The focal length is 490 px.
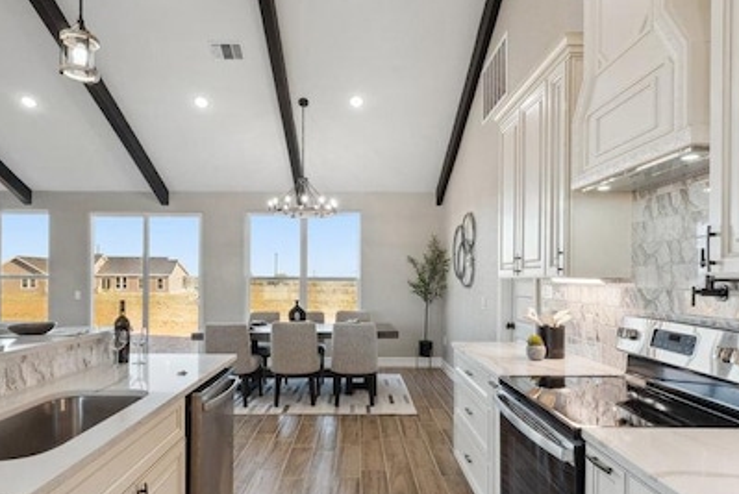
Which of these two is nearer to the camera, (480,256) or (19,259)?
(480,256)

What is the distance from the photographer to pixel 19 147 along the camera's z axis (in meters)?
6.67

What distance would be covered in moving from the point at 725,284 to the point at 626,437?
2.64ft

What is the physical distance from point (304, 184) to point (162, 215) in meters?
3.14

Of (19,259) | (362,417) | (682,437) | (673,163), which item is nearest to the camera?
(682,437)

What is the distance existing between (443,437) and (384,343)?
3.56 m

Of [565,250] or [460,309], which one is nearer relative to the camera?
[565,250]

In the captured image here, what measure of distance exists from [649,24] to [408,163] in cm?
556

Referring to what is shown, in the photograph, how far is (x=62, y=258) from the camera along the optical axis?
25.0 feet

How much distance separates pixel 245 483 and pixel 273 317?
12.7ft

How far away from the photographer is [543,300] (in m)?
3.53

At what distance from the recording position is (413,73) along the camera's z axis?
226 inches

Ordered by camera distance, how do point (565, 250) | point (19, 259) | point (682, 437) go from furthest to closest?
point (19, 259)
point (565, 250)
point (682, 437)

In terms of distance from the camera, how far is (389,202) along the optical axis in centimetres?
794

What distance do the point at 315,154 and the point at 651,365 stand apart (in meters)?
5.67

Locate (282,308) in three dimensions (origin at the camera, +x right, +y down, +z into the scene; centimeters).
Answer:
(-142, 100, 781)

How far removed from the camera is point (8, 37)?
5.07m

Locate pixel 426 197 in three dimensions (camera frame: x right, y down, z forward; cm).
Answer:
(89, -77, 797)

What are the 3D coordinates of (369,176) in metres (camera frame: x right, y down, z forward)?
(-0.02, -1.04, 7.55)

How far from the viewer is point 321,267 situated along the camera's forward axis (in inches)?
310

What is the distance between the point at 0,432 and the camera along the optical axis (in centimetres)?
163

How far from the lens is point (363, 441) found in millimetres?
4014

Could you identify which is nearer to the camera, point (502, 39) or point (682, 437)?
point (682, 437)
